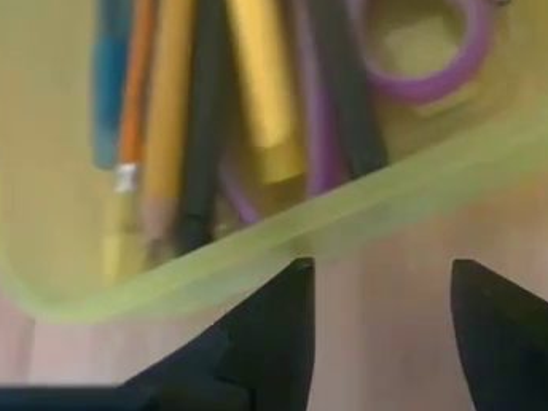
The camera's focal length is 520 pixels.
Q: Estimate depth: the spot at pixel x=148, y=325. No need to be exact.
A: Depth: 14 centimeters.
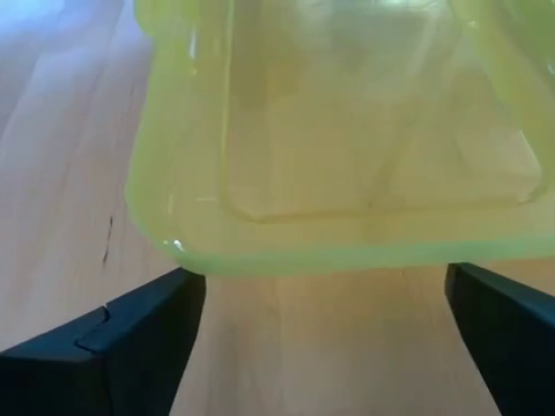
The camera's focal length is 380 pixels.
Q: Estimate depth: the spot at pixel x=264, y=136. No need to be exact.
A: Depth: 17 centimeters.
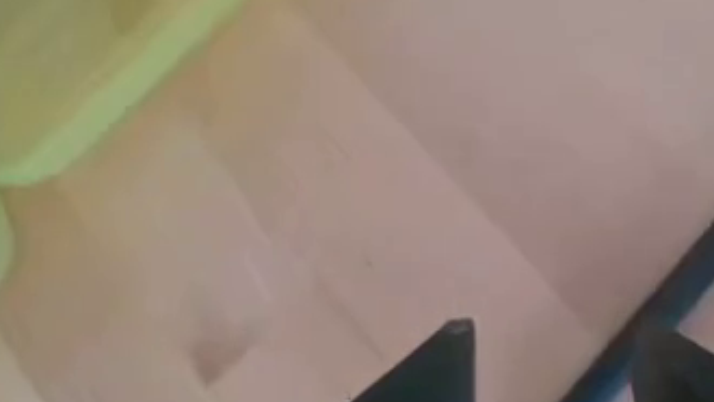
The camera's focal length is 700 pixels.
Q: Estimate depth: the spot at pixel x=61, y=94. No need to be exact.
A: Depth: 24 centimeters.
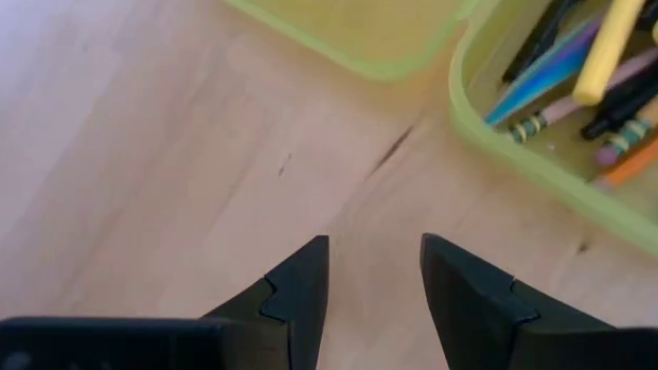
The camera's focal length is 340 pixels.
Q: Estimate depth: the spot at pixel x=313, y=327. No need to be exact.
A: Depth: 8 centimeters.
